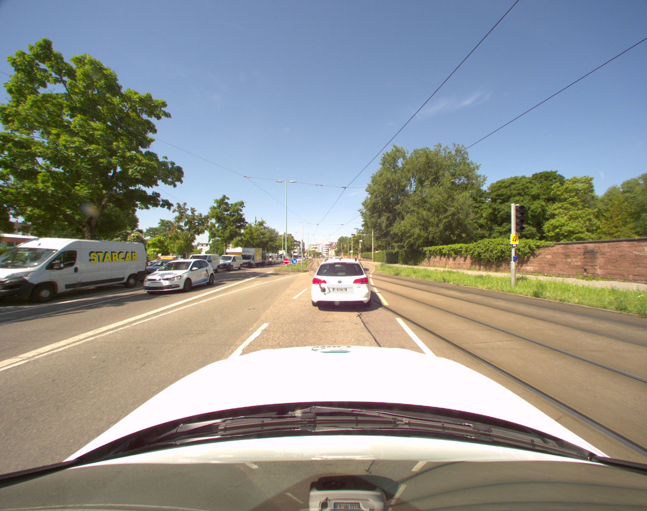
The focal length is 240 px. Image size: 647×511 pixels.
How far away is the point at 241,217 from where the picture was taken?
114 ft

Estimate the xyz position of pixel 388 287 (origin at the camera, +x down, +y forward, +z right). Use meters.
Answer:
(1.57, 11.46, 2.84)

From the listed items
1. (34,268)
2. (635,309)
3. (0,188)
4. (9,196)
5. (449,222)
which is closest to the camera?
(635,309)

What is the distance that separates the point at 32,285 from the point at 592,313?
17.3m

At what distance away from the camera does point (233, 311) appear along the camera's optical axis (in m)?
6.59

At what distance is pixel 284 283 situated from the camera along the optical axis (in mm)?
13217

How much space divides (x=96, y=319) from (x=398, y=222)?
3393 cm

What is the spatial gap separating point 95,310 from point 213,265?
21.0ft

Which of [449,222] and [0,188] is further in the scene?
[449,222]

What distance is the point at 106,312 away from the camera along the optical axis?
22.4 feet

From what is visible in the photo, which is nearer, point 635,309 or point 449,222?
point 635,309

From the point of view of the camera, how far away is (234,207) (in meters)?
35.0

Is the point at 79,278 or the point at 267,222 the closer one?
the point at 79,278

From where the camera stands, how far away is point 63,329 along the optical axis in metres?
5.15

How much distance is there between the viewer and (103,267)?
37.5 feet

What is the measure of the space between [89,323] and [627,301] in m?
13.3

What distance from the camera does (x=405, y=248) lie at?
110 feet

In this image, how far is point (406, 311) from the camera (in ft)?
21.0

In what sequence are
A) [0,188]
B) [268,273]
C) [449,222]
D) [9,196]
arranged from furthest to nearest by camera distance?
1. [449,222]
2. [268,273]
3. [9,196]
4. [0,188]

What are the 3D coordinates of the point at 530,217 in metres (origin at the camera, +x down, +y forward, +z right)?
(-8.70, 57.85, 48.31)

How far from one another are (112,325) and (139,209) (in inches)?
754

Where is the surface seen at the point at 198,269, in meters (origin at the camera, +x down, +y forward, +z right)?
(0.74, 11.88, -6.36)

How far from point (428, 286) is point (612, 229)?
59.0 metres
